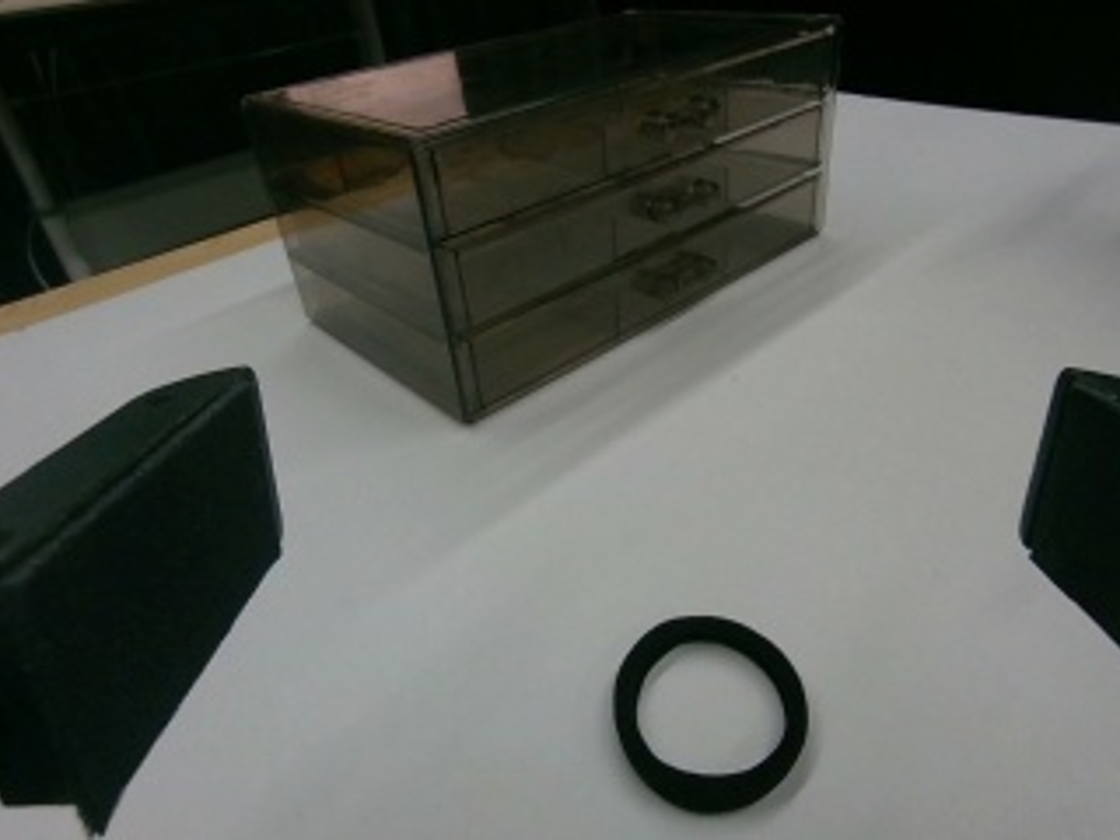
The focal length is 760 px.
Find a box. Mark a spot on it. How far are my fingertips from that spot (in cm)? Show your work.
Where the fingertips would meet: at (663, 434), depth: about 11.2 cm
Box: at (530, 183), depth: about 26.4 cm
Ahead = object depth - fingertip depth = 26.4 - 11.2 = 15.2 cm
Right of the fingertips: about -3.3 cm
Down from the fingertips: about -8.4 cm
Straight-line distance = sqrt(ahead^2 + right^2 + down^2) = sqrt(15.2^2 + (-3.3)^2 + (-8.4)^2) = 17.7 cm
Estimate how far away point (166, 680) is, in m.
0.07
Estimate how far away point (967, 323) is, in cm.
32.4
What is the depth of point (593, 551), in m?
0.23
